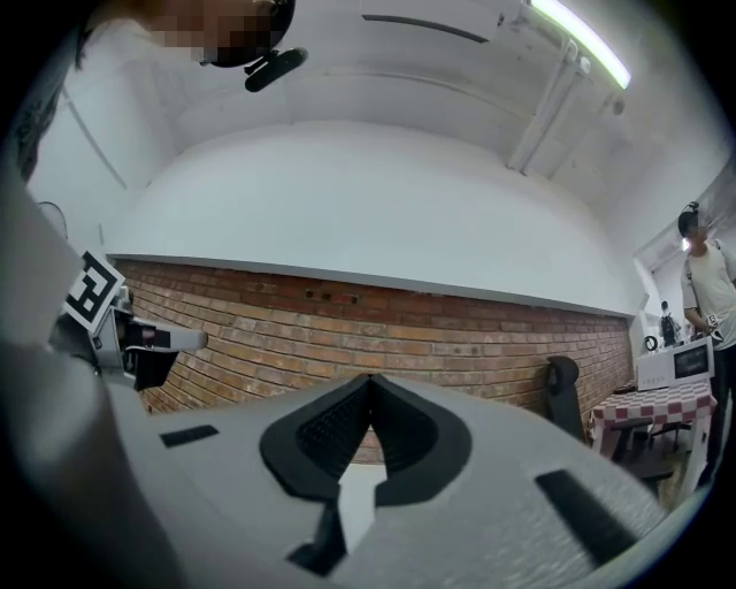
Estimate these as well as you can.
> Can you tell how far pixel (498,316) is from the camera? Round it. Tell me briefly.
In this image, the depth of pixel (498,316) is roughly 72cm.
> Report the depth value at pixel (252,170). Round it. Tell me briefly.
The distance from the camera to pixel (252,170) is 89cm.
> Compare the depth of pixel (437,273) and pixel (228,208). Which is farther? Tell me briefly.
Of pixel (437,273) and pixel (228,208), the more remote from the camera is pixel (228,208).
> Depth estimate for pixel (290,200), please. Round it. Tell me briefly.
The distance between the lens and pixel (290,200) is 77cm.
> Of pixel (245,244) and pixel (388,191), is the latter farther from the camera? True or false?
True.
> Give an estimate of the distance between pixel (228,208) and pixel (388,191). Round it. Tell me briefly.
distance from pixel (228,208) to pixel (388,191) is roughly 88cm
> What's the distance between pixel (252,170) and pixel (498,316)? Round it. Tell me briefly.
Pixel (252,170) and pixel (498,316) sit about 170cm from each other.
